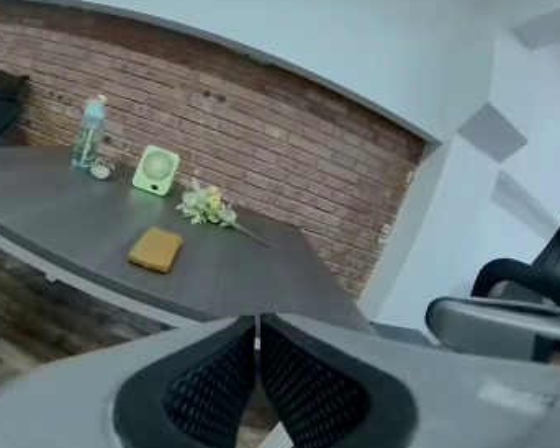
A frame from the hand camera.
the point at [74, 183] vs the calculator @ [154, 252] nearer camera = the calculator @ [154, 252]
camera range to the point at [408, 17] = 88 cm
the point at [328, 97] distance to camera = 107 cm
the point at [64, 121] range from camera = 89 cm
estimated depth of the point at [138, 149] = 100 cm
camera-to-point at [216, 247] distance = 62 cm
